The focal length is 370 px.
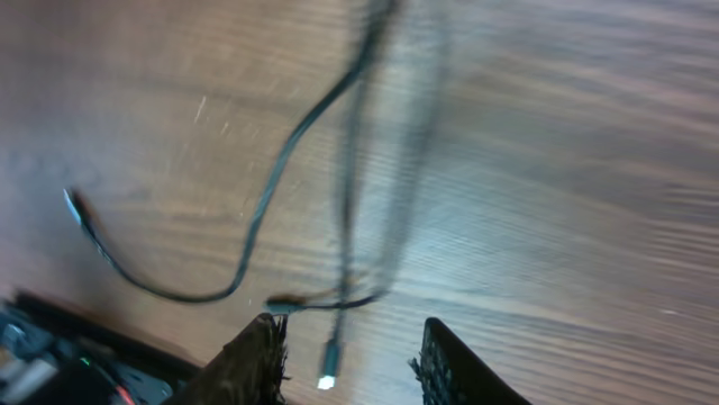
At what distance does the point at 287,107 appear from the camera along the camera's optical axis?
20.7 cm

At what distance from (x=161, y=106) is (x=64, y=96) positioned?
8.8 centimetres

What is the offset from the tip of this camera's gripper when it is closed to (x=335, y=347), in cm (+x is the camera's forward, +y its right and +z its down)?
(19.5, -1.6, 8.1)

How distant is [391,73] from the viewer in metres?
0.180

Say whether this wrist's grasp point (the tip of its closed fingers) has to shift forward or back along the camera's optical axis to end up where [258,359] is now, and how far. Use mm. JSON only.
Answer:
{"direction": "back", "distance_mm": 20}

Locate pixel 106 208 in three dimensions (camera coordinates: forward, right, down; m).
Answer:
(0.306, -0.212, 0.007)

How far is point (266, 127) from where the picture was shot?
0.217m

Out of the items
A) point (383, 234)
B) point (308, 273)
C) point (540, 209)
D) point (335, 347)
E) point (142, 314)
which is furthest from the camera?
point (142, 314)

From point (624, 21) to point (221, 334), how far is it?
14.07 inches

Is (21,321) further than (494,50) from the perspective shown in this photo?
Yes

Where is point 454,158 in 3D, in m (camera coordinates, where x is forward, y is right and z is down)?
(0.189, 0.051, -0.022)

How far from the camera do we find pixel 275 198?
9.46 inches

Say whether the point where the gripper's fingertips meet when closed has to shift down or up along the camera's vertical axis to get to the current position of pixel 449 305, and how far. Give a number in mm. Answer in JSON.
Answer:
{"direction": "down", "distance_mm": 32}

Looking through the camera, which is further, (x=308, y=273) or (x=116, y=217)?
(x=116, y=217)

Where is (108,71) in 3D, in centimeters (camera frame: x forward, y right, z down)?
(23.7, -16.3, -8.5)

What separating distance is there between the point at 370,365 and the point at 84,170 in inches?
10.90

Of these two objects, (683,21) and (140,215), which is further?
(140,215)

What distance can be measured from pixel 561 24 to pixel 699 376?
0.677 feet

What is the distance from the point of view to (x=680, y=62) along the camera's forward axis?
143mm

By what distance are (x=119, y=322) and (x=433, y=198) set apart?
14.76 inches

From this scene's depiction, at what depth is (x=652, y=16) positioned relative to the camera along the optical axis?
5.48 inches

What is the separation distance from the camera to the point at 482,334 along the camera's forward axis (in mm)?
236

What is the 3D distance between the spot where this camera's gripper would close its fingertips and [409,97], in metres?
0.126

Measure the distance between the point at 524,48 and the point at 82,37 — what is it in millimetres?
262

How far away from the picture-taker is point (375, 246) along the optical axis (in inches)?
9.13

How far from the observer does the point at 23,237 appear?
0.374 metres

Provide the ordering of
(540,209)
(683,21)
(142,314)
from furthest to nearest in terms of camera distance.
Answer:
(142,314), (540,209), (683,21)
